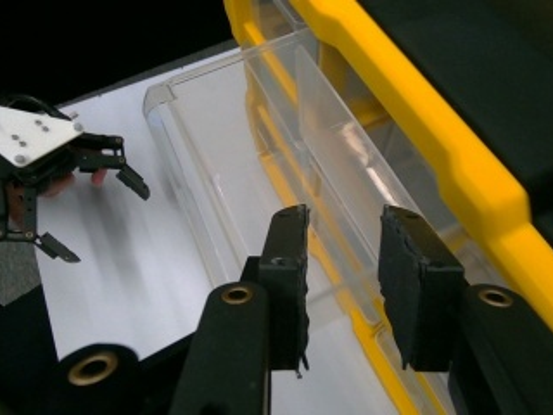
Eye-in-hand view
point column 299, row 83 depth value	20.1 cm
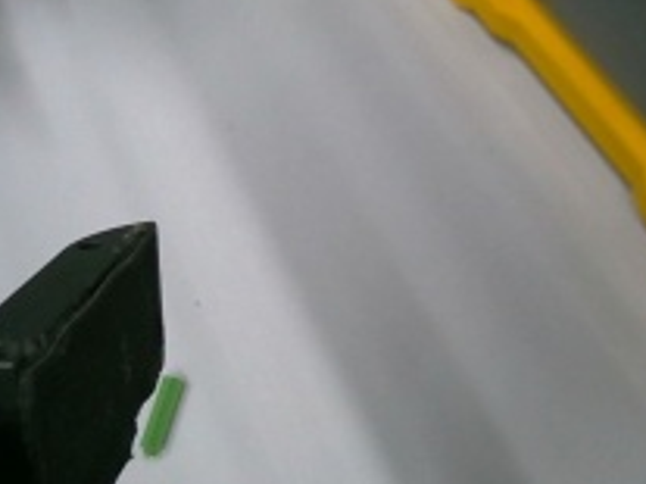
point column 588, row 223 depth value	24.4 cm
